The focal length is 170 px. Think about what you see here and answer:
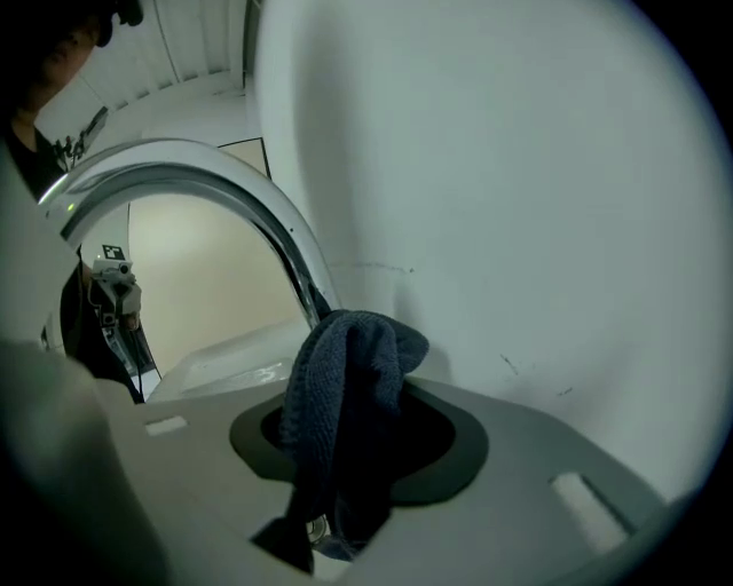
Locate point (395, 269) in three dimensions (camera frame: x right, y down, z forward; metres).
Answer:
(0.026, -0.015, 0.138)

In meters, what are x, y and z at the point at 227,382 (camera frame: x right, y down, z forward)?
(-0.341, 0.237, 0.330)

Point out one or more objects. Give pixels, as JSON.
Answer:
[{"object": "white wall", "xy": [517, 172]}, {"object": "cloth", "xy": [340, 389]}, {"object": "faucet", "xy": [235, 189]}]

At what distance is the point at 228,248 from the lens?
2.463 feet

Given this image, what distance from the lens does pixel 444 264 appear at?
0.308 ft

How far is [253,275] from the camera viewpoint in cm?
80.0

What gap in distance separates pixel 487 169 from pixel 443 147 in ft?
0.09

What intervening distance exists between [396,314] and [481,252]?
0.325ft

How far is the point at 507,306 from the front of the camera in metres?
0.07

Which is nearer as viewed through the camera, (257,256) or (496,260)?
(496,260)

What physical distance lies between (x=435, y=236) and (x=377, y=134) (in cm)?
8.5

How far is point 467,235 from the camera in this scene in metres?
0.07

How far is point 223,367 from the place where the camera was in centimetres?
36.0

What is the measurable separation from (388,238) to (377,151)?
0.07 metres

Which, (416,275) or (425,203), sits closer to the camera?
(425,203)

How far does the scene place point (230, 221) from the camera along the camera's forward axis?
752mm

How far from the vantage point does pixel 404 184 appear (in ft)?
0.32

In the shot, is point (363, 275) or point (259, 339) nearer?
point (363, 275)
